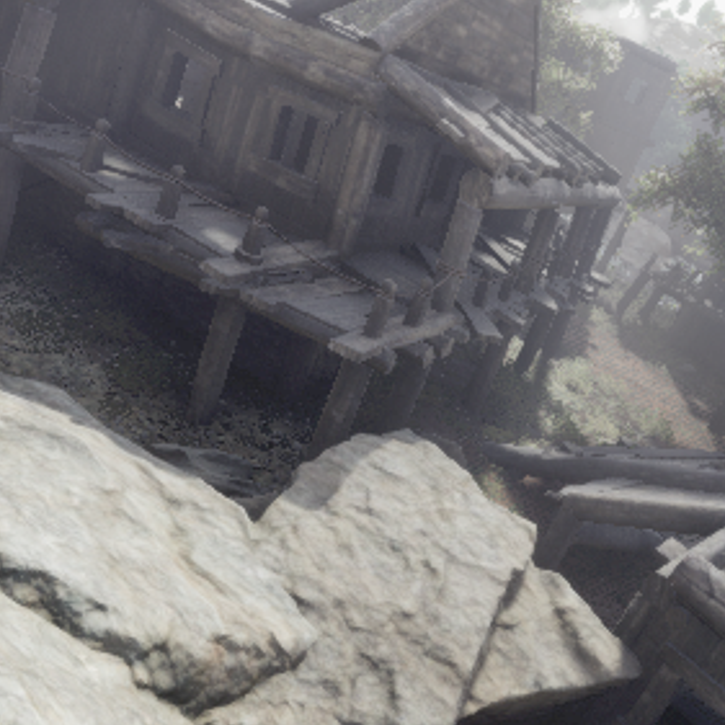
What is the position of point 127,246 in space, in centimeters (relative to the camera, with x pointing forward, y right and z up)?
(1191, -327, 158)

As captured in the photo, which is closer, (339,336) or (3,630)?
(3,630)

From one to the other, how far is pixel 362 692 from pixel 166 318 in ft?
31.8

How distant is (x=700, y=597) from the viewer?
8652mm

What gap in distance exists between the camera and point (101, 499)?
281 inches

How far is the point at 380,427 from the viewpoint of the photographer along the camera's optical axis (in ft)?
44.9

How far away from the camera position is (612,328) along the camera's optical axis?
31.0 m

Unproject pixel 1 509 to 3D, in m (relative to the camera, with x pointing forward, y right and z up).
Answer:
(6.13, -2.65, -1.10)

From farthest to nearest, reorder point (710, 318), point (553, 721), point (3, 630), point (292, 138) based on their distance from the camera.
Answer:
point (710, 318) → point (292, 138) → point (553, 721) → point (3, 630)

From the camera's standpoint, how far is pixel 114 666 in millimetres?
5537

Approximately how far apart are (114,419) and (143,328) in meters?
3.13

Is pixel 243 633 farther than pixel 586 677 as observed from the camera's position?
No

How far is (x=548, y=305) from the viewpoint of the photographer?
665 inches

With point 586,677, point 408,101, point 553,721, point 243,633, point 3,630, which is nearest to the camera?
point 3,630

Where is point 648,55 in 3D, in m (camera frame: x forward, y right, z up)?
(33.55, 11.52, 12.14)

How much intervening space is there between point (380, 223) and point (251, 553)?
28.2 feet

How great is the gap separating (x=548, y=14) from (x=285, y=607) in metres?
28.0

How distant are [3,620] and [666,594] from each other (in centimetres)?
685

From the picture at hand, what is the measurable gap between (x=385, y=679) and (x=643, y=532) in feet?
31.4

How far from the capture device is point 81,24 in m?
15.4

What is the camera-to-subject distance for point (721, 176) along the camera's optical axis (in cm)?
2124

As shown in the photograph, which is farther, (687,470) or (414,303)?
(687,470)

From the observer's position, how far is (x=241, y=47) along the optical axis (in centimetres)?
1392
